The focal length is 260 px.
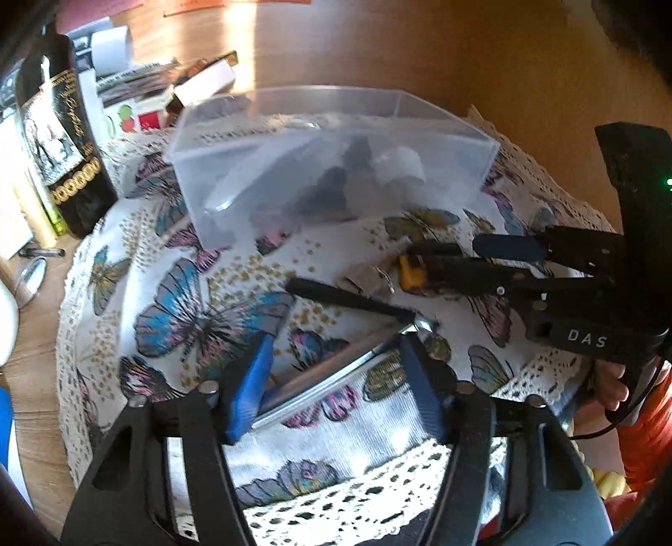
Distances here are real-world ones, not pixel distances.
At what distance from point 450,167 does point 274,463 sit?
226 millimetres

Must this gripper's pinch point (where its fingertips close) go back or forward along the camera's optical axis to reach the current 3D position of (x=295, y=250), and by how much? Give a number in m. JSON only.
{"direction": "forward", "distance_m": 0.031}

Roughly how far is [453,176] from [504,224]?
8.3 centimetres

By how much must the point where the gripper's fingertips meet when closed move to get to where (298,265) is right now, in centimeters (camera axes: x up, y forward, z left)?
(3.8, 2.4, 2.3)

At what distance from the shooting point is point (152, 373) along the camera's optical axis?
0.325ft

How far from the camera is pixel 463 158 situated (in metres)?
0.18

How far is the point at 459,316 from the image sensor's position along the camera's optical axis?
0.14 meters

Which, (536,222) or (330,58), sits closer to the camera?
(536,222)

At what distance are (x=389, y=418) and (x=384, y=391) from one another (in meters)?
0.01

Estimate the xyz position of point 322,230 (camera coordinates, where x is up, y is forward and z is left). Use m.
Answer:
(0.028, 0.175, 0.009)

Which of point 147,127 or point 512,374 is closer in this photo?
point 512,374

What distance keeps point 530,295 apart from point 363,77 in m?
0.42

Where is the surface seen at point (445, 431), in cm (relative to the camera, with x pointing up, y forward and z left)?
(-4.7, 6.0, -3.2)

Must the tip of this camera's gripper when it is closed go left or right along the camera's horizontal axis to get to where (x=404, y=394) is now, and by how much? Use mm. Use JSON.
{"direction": "right", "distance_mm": 34}

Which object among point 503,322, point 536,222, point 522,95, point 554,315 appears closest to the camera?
point 554,315

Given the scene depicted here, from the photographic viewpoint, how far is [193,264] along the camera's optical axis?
5.77 inches

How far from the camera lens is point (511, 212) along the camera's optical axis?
9.40 inches

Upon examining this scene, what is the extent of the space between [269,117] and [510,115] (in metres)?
0.39

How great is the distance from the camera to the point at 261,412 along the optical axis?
0.300 ft

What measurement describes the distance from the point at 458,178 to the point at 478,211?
0.166 feet

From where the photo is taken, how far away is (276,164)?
12.8 centimetres

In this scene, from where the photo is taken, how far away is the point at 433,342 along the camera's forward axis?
133mm

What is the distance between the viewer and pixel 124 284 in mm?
128

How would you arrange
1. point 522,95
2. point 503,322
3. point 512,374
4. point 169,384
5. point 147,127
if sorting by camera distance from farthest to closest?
1. point 522,95
2. point 147,127
3. point 503,322
4. point 512,374
5. point 169,384

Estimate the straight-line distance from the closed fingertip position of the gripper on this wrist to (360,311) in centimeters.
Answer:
2.1

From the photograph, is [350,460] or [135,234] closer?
[350,460]

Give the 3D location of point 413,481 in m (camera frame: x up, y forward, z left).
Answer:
(-0.093, 0.083, -0.035)
